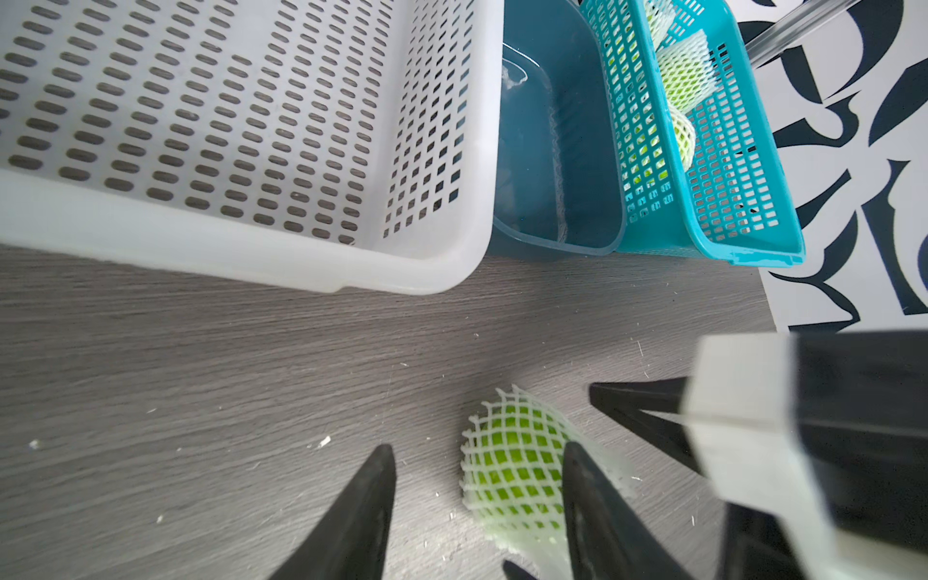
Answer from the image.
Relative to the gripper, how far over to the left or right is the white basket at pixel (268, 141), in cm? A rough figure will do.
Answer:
Left: 13 cm.
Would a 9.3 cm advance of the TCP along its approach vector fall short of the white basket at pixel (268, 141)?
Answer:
Yes.
